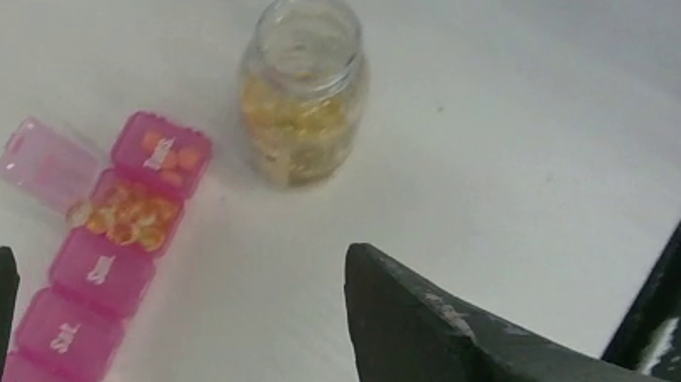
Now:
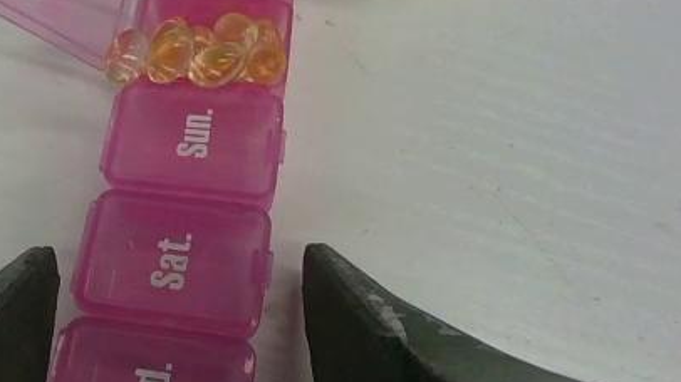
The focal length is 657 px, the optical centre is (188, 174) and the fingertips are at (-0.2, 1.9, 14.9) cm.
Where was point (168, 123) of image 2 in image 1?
[89, 257]
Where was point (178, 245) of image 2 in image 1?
[70, 329]
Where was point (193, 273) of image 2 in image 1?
[73, 346]
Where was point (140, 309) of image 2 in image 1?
[41, 356]
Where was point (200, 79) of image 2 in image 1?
[113, 238]
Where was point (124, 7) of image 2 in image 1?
[91, 175]
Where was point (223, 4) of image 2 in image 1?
[146, 189]
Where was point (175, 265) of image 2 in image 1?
[65, 339]
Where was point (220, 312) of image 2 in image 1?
[79, 370]
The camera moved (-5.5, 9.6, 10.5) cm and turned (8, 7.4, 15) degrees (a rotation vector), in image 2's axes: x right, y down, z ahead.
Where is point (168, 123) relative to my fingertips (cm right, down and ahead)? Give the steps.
Match in image 1: (89, 257)
Lens distortion: small
Without the rotation = (89, 257) rotated by (-8, -7.4, -15) degrees = (35, 391)
Parallax in y = 391 - 123 = 268 px
Pixels from centre = 391 - 174 = 217 px
Depth = (focal length * move down - pixels from centre * move ahead) / parallax = (657 * 9.6 - 217 * 10.5) / 268 = (6307.2 - 2278.5) / 268 = 4028.7 / 268 = 15.0 cm
Right of the camera = (x - centre x) * depth / focal length = (168 - 188) * 15.0 / 657 = -0.5 cm
Down from the camera = (y - centre y) * depth / focal length = (123 - 174) * 15.0 / 657 = -1.2 cm
From the fingertips = (right, down, depth) - fingertips = (-0.5, -1.2, 15.0) - (-0.2, 1.9, 14.9) = (-0.3, -3.1, 0.1) cm
Between the fingers? no
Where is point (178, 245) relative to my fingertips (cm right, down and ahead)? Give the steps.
Match in image 1: (70, 329)
Lens distortion: small
Without the rotation = (70, 329) rotated by (-8, -7.4, -15) degrees = (34, 474)
Parallax in y = 474 - 245 = 229 px
Pixels from centre = 474 - 174 = 300 px
Depth = (focal length * move down - pixels from centre * move ahead) / parallax = (657 * 9.6 - 300 * 10.5) / 229 = (6307.2 - 3150) / 229 = 3157.2 / 229 = 13.8 cm
Right of the camera = (x - centre x) * depth / focal length = (178 - 188) * 13.8 / 657 = -0.2 cm
Down from the camera = (y - centre y) * depth / focal length = (245 - 174) * 13.8 / 657 = 1.5 cm
From the fingertips = (right, down, depth) - fingertips = (-0.2, 1.5, 13.8) - (-0.2, 1.9, 14.9) = (0.0, -0.4, -1.1) cm
Between the fingers? maybe
